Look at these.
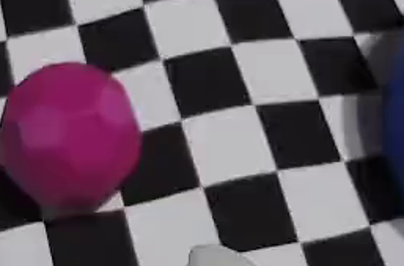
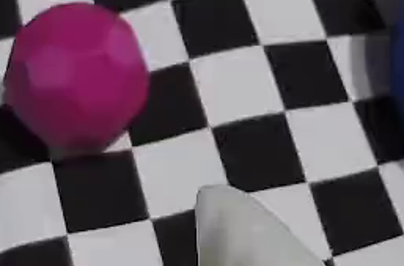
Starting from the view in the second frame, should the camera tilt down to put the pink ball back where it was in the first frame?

no

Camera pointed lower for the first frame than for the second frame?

no

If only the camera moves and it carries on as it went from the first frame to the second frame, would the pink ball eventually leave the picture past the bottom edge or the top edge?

the top edge

